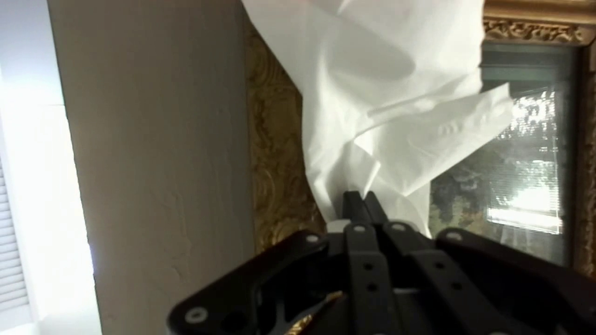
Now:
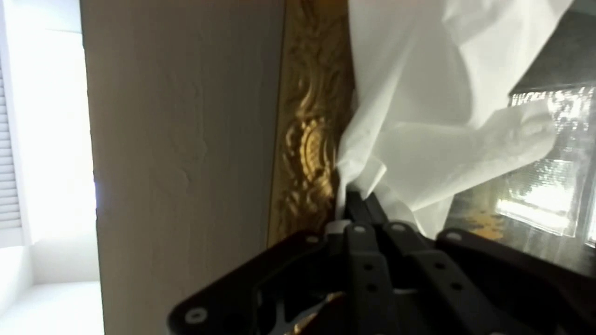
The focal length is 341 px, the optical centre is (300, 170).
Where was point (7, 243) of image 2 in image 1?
[16, 322]
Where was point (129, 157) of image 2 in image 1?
[125, 267]
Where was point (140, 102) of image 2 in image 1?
[130, 219]
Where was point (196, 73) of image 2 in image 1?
[175, 188]
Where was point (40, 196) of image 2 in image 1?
[45, 269]
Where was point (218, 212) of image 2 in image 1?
hidden
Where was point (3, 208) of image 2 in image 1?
[10, 287]
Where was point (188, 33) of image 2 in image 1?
[165, 157]
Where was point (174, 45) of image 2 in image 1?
[154, 169]
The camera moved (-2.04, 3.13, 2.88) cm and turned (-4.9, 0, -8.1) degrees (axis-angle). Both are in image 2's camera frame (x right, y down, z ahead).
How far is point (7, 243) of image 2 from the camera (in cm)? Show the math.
Same point in image 1: (16, 322)
Lens distortion: small
Corrected for the turn = (16, 322) rotated by (4.9, 0, 8.1) degrees = (8, 249)
Disparity in y = 249 - 243 = 6 px, too small to triangulate
Depth by eye ≈ 150.4 cm
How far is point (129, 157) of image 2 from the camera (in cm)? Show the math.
Same point in image 1: (125, 267)
Lens distortion: small
Corrected for the turn = (125, 267) rotated by (4.9, 0, 8.1) degrees = (118, 211)
Disparity in y = 211 - 157 = 54 px
Pixels from centre = 211 - 170 = 41 px
Depth = (focal length × move down - pixels from centre × move ahead) / disparity = (341 × 3.13 - 41 × 2.88) / 54 = (1067.33 - 118.08) / 54 = 949.25 / 54 = 17.6 cm
